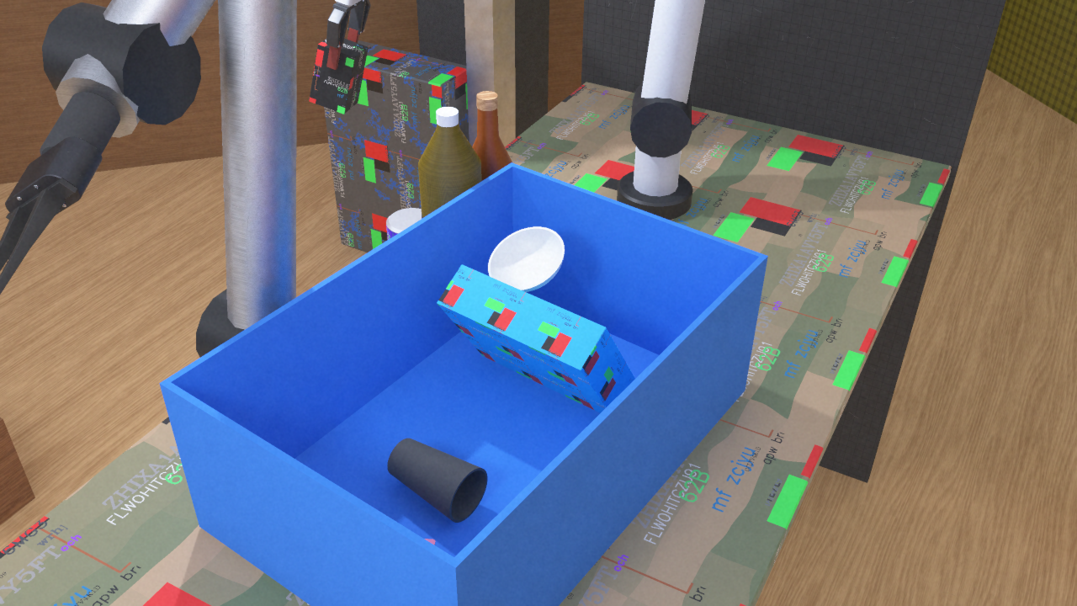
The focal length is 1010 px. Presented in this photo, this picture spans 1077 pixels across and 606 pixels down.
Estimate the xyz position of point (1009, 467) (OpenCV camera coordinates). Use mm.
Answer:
(1142, 399, 2450)

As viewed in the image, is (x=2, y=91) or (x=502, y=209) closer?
(x=502, y=209)

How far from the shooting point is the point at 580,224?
1405mm

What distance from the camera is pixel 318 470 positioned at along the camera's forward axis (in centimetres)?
124.8

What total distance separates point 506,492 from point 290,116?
19.97 inches

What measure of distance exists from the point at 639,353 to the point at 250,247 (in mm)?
562

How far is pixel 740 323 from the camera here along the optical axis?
4.121 ft

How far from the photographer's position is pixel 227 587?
1111 mm

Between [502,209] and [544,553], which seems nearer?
[544,553]

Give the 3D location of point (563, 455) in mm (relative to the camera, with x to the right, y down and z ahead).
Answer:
(24, 146, 967)

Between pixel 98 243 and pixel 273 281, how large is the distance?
229.3cm

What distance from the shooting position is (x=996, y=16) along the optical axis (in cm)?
173.5

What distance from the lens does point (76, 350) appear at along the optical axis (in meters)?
2.782

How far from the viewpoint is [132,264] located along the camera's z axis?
312.3 centimetres

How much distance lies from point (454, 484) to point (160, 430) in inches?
16.98

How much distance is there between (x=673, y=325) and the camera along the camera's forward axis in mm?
1391

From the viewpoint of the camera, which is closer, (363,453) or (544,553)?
(544,553)

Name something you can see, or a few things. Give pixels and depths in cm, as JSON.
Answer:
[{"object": "bowl", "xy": [527, 258], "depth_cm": 135.2}]
